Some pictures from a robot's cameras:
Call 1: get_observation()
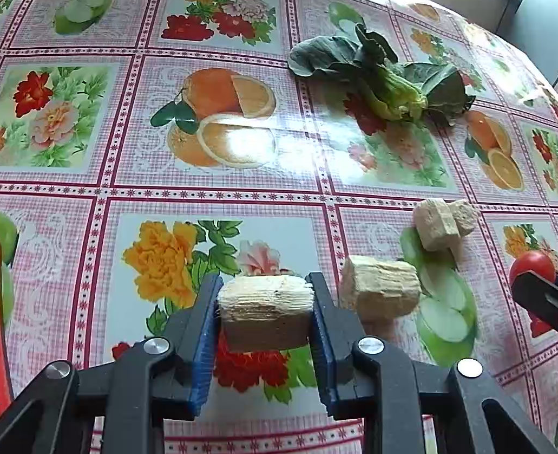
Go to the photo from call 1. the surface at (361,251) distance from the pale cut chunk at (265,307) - 8.8 cm.
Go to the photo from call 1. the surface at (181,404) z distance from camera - 6.8 cm.
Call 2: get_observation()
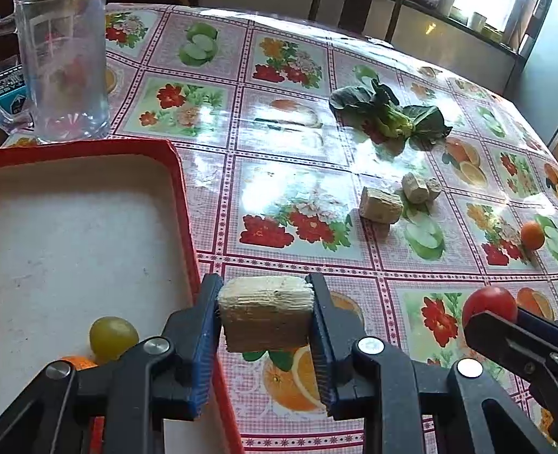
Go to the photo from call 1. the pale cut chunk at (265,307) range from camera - 10.2 cm.
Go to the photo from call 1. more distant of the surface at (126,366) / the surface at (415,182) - The surface at (415,182).
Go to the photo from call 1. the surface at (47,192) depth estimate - 14.8 cm.
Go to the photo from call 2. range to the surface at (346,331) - 8.9 cm.
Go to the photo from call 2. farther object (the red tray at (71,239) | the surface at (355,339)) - The red tray at (71,239).
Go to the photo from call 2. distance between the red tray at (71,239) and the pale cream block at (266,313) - 17.3 cm.
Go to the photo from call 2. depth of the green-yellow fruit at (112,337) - 15.3 cm.
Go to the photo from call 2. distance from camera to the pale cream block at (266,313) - 10.5 cm.
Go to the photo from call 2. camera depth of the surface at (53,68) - 19.6 cm.
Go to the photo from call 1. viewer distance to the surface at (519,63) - 36.7 cm.
